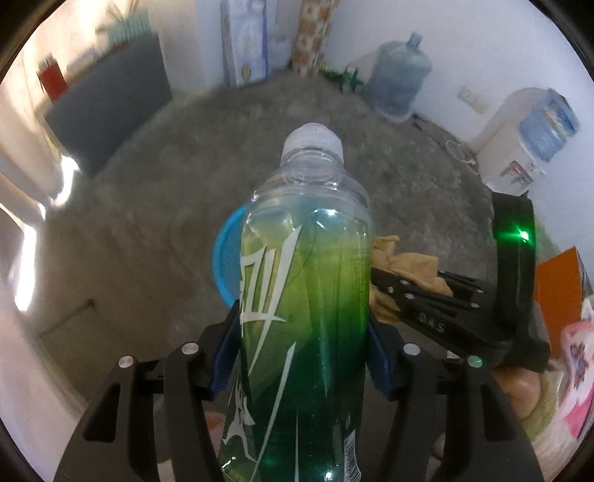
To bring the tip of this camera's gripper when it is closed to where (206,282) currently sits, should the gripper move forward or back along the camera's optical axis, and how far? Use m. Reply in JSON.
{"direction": "forward", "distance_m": 0.423}

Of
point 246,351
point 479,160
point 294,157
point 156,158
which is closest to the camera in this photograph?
point 246,351

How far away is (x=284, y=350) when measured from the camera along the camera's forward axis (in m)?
0.08

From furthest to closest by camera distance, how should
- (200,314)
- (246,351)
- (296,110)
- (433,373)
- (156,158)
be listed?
(296,110) → (156,158) → (200,314) → (246,351) → (433,373)

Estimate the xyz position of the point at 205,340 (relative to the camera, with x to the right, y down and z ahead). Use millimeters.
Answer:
(-37, 37, 83)

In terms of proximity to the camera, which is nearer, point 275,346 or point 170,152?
point 275,346

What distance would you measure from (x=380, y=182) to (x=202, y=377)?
81.1 centimetres

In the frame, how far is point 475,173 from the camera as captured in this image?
0.92m

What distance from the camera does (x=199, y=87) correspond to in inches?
32.95

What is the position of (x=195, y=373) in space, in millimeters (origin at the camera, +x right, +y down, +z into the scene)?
(-36, 44, 67)

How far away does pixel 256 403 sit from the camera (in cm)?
7.4

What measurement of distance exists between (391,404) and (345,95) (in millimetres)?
1293

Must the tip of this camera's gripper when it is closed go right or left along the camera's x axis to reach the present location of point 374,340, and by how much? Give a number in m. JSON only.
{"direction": "right", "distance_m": 0.032}

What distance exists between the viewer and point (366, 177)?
750 millimetres

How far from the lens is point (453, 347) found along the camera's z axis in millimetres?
101

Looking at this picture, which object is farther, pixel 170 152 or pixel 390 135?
pixel 390 135

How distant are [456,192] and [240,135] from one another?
0.94 m

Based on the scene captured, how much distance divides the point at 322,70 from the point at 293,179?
130.9 centimetres

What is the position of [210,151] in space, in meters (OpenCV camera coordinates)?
(-0.301, -0.341, 0.703)

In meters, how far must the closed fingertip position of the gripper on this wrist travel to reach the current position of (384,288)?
0.07

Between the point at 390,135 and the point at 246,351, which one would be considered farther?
the point at 390,135

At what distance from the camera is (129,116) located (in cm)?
63.1

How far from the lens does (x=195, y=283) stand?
54.7cm

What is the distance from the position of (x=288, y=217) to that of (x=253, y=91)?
1083mm

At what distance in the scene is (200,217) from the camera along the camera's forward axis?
0.61 metres

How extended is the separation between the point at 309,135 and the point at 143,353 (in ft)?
2.07

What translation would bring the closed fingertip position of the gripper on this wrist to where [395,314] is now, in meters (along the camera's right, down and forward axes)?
(0.071, 0.011, 0.018)
